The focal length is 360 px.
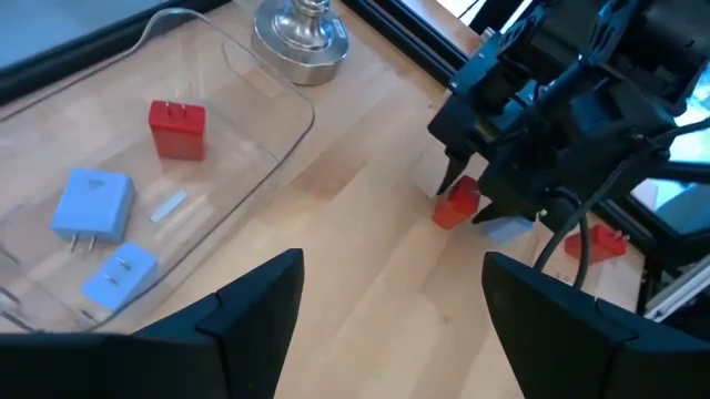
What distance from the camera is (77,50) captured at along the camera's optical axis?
0.370 metres

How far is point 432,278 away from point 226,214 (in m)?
0.237

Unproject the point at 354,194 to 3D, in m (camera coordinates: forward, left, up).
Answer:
(0.426, 0.005, 0.010)

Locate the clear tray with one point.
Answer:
[279,133]

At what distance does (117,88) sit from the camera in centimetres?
38.3

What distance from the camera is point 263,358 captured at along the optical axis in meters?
0.077

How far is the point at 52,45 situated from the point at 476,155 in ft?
1.698

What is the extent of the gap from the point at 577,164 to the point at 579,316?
0.238m

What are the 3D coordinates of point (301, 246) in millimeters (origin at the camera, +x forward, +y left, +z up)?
(378, 60, -46)

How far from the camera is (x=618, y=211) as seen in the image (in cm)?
55.9

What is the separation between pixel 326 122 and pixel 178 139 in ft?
0.598

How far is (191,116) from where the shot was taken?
332mm

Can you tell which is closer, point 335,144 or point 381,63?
point 335,144

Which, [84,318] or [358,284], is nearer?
[84,318]

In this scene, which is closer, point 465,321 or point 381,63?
point 465,321

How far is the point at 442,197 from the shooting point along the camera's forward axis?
453 mm

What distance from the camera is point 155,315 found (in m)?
0.309

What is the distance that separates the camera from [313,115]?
0.455m
